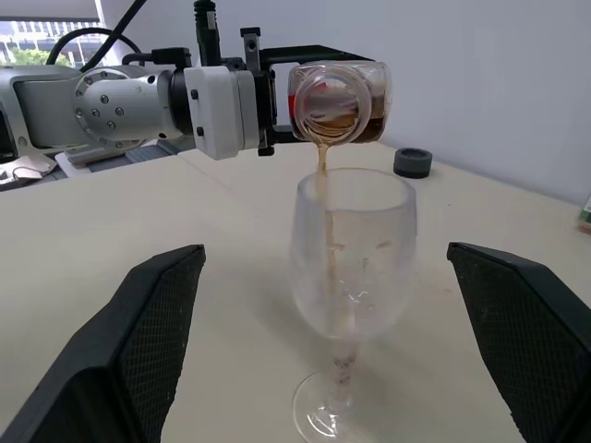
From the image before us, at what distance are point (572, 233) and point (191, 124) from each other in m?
0.49

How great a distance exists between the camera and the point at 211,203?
1.797 feet

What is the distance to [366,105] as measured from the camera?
0.20m

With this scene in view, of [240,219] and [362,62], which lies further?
[240,219]

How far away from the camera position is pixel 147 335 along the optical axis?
0.07 metres

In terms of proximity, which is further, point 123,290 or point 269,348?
point 269,348

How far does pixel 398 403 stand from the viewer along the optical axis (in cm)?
25.9

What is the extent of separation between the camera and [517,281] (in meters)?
0.07

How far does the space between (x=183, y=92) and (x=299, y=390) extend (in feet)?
0.75

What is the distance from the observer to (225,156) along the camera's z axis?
22.7cm

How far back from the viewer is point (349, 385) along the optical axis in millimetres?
272

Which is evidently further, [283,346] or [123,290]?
[283,346]

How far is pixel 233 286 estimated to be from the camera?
0.37 meters

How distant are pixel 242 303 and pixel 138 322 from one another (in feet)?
0.97

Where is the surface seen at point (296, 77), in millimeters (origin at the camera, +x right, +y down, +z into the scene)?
(3, -80, 202)

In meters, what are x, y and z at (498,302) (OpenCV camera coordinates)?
(0.046, 0.018, 0.080)

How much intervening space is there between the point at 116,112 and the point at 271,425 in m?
0.24
